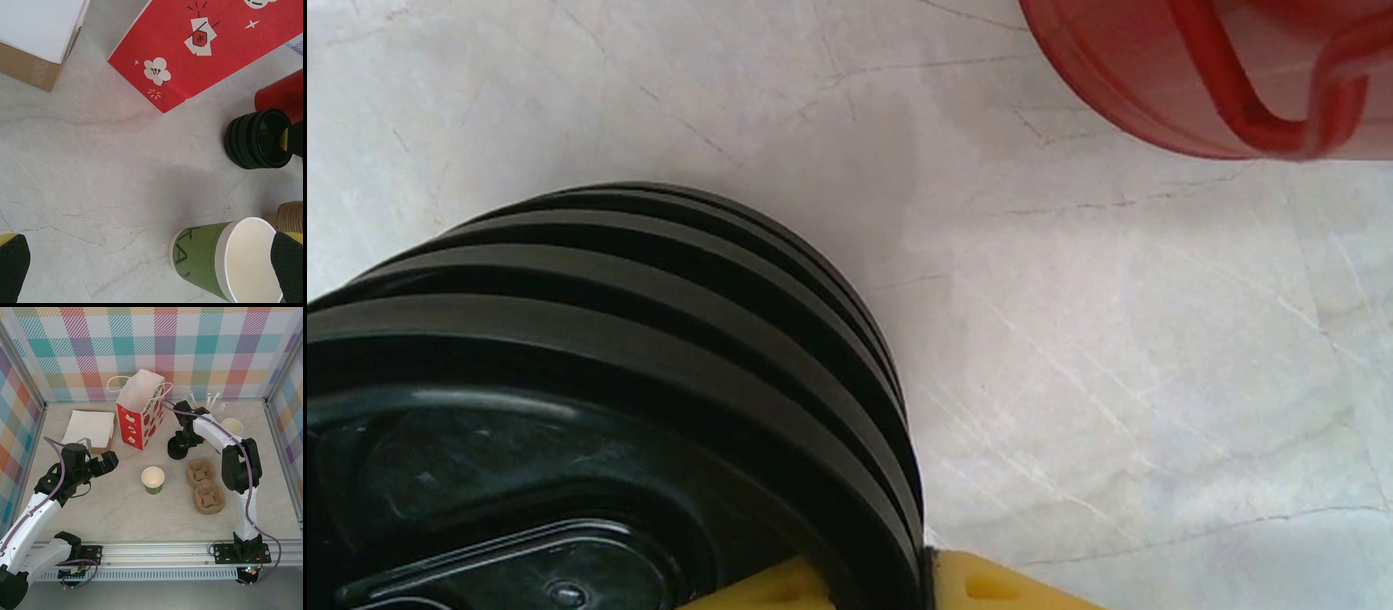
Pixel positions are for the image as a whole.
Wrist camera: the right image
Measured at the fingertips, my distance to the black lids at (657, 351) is 44 mm.
